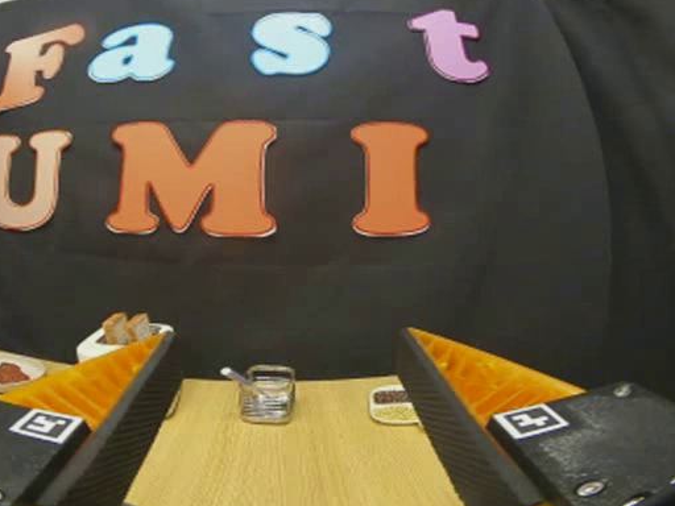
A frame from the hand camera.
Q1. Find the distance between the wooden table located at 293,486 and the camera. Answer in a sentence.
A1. The range from the camera to the wooden table located at 293,486 is 18.4 inches.

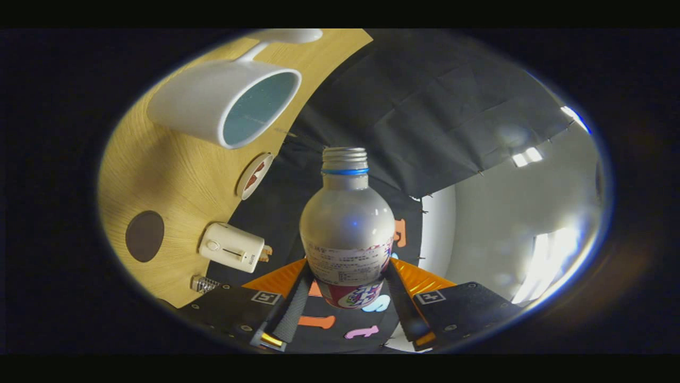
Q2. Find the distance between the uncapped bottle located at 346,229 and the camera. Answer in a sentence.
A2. The range from the camera to the uncapped bottle located at 346,229 is 3.7 inches.

